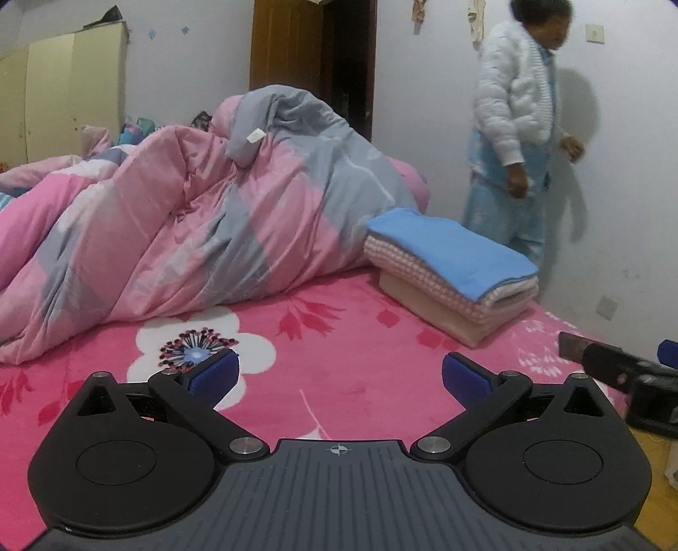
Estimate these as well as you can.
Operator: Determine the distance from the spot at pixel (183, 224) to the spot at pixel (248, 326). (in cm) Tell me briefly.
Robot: It's about 23.7 centimeters.
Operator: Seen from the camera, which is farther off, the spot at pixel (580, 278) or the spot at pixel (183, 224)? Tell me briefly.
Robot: I think the spot at pixel (580, 278).
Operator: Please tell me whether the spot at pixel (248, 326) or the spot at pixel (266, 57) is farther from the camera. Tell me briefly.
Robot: The spot at pixel (266, 57) is further away.
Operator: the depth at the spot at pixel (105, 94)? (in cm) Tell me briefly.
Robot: I'd say 132.2 centimeters.
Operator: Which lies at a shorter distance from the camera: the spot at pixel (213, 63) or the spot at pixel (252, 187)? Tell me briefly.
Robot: The spot at pixel (252, 187), by the look of it.
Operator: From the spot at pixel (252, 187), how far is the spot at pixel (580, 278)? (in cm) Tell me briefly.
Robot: Just about 122.8 centimeters.
